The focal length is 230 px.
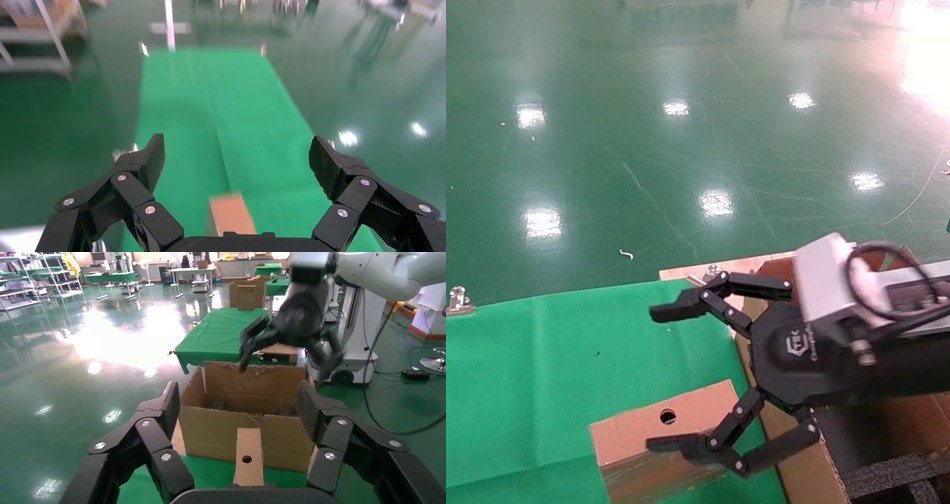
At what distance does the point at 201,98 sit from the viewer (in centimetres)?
83.0

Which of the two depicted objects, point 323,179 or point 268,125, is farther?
point 268,125

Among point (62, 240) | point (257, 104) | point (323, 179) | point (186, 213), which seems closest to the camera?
point (62, 240)

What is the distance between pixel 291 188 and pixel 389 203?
538mm

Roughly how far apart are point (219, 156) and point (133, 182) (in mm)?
577

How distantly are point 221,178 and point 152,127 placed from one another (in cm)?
28.8

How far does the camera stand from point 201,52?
102.7cm

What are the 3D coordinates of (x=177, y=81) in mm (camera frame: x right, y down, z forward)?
(-182, -184, 890)

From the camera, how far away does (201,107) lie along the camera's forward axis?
798 millimetres

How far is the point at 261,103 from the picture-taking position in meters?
0.823

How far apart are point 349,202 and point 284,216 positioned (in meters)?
0.510

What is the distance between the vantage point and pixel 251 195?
589 millimetres

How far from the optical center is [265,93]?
857 mm

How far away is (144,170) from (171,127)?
641 millimetres

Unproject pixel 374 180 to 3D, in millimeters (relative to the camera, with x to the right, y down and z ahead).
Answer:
(66, 23, 101)

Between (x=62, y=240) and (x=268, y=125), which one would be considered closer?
(x=62, y=240)

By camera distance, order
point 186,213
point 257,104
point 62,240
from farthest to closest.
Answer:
1. point 257,104
2. point 186,213
3. point 62,240

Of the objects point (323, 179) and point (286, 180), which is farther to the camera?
point (286, 180)

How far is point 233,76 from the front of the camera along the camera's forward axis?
918 millimetres

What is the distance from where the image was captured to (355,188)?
95 millimetres

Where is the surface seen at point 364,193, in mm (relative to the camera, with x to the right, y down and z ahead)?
(56, 26, 92)

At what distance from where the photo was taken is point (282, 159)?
0.667 m

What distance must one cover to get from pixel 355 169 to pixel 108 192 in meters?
0.115
